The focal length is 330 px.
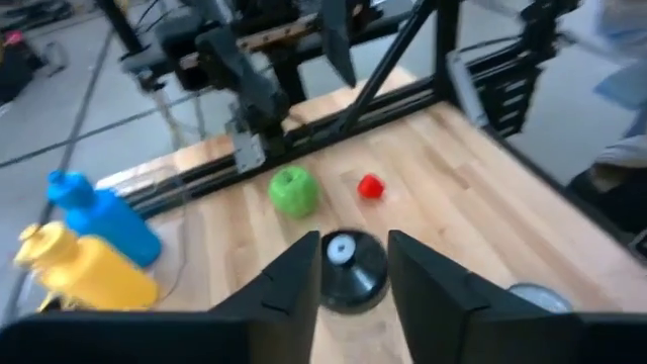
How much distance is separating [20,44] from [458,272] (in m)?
5.078

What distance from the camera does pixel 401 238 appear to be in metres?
0.099

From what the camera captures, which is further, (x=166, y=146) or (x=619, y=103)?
(x=166, y=146)

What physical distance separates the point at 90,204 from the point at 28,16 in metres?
5.520

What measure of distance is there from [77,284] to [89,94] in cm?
357.8

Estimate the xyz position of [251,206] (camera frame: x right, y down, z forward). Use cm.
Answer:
(-13.5, 3.9, 58.9)

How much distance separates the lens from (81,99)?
3.129 meters

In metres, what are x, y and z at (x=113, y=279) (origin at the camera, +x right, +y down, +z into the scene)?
(-0.274, 0.122, 0.418)

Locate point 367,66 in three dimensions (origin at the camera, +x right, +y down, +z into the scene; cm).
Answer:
(29.3, -84.6, 233.2)

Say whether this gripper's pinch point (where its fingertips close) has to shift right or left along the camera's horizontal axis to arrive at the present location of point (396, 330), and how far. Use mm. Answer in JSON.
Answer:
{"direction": "right", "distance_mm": 77}

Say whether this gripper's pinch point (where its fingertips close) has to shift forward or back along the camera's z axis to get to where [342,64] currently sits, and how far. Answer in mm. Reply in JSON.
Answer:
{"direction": "forward", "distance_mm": 160}

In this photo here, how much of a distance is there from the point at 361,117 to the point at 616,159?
0.600m

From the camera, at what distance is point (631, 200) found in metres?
0.718

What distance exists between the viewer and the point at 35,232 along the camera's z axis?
1.165 feet

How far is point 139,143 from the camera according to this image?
242.2cm

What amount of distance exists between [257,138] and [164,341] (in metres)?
0.663

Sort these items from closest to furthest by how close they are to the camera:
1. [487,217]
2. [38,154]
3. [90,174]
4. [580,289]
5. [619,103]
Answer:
[580,289] < [487,217] < [619,103] < [90,174] < [38,154]

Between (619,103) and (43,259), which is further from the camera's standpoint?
(619,103)

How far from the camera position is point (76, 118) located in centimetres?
288.0

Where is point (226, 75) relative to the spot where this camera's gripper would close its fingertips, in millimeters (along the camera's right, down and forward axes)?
(-92, -109, 160)

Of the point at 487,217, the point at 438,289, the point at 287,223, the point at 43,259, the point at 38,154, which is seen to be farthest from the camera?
the point at 38,154

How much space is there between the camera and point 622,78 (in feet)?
2.326

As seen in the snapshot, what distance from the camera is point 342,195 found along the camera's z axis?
56.5 centimetres

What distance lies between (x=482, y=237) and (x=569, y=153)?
1364 mm

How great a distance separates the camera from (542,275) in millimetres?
412

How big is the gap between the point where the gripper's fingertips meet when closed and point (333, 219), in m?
0.428

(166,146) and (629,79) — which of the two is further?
(166,146)
